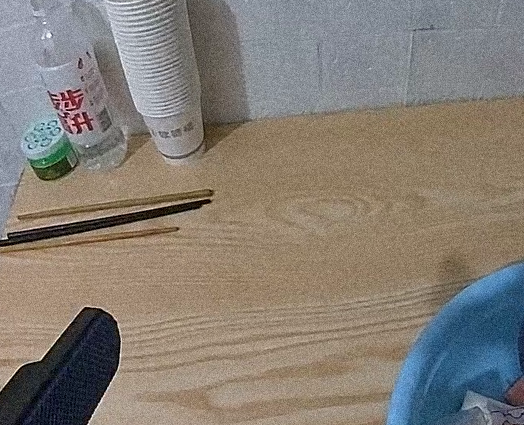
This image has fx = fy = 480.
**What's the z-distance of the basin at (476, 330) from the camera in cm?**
28.3 cm.

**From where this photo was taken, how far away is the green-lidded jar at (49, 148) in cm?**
47.0 cm.

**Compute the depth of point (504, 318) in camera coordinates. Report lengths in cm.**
28.8 cm.

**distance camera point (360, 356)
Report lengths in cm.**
34.6 cm.

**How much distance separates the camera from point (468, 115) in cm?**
50.0 cm.

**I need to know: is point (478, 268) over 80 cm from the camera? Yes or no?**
No.

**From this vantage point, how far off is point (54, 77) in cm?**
39.7 cm.

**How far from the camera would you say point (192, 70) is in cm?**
41.7 cm.

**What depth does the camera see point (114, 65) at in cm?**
45.2 cm.

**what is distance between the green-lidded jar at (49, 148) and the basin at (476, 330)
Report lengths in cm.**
43.5 cm.

